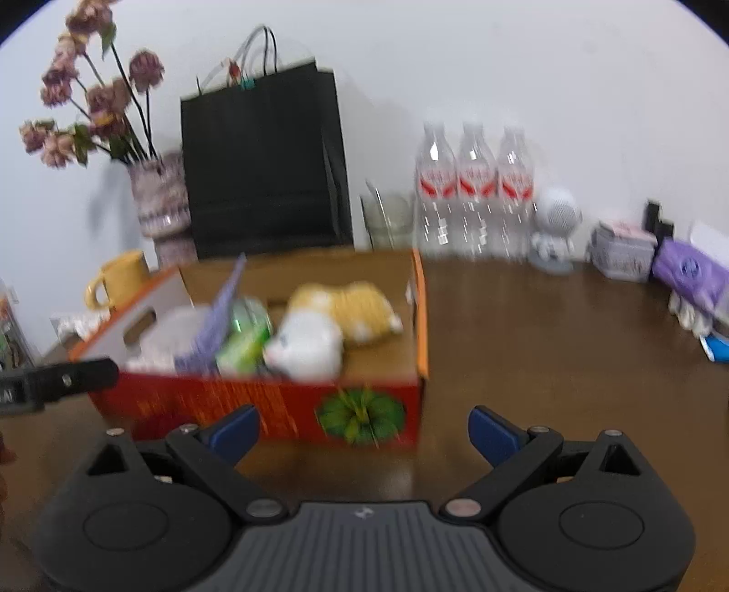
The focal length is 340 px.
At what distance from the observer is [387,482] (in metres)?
0.211

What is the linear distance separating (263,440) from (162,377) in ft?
0.298

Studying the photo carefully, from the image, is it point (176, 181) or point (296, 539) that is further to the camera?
point (176, 181)

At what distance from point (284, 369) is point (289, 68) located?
400mm

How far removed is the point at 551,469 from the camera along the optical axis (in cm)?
7.6

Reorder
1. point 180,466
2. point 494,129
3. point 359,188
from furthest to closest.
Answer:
point 359,188, point 494,129, point 180,466

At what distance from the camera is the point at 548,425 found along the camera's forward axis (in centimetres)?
23.5

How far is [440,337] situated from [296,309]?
0.151 meters

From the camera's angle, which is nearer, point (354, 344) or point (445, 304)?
point (354, 344)

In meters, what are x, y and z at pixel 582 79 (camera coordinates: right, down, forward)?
(0.363, -0.415, 0.359)

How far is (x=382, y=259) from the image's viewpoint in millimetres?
390

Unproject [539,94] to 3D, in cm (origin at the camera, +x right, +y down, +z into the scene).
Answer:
(28.3, -38.0, 39.7)

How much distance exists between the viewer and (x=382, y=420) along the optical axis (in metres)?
0.212

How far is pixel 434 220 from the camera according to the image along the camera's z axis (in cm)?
51.0

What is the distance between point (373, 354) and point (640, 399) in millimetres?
274

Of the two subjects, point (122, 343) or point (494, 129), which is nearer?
point (122, 343)

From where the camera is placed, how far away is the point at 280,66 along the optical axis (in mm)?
438

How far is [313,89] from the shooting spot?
0.362m

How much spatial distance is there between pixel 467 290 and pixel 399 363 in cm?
18.7

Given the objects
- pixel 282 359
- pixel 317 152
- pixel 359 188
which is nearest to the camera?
pixel 282 359

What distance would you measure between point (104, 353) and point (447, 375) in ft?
1.162

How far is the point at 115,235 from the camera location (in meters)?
0.666

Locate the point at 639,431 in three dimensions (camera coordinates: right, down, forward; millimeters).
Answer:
(235, 88, 208)
